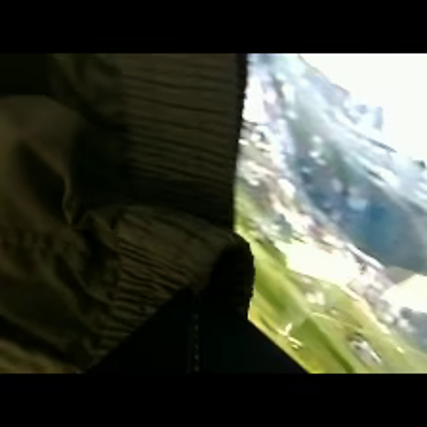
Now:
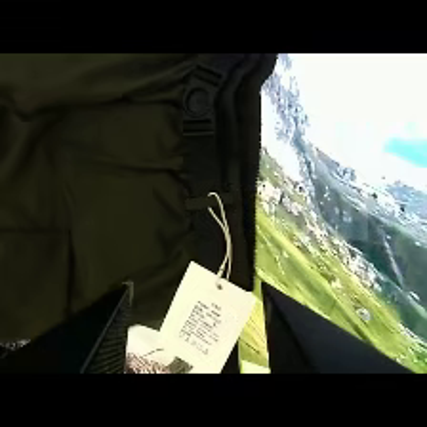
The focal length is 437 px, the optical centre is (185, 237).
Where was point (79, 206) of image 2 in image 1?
out of view
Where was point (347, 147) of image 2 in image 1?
out of view
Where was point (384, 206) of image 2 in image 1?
out of view
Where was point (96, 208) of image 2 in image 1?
out of view
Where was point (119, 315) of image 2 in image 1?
on the gripper
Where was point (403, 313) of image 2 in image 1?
out of view
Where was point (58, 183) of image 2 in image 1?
out of view
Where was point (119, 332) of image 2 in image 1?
on the gripper
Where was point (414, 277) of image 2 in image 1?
out of view
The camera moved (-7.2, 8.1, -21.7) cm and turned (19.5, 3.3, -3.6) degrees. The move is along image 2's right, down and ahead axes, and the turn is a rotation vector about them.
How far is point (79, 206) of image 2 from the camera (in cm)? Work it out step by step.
Same point in image 1: out of view, so can't triangulate
Depth ≈ 45.1 cm
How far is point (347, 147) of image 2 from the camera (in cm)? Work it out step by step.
Same point in image 1: out of view, so can't triangulate
Depth ≈ 37.2 cm
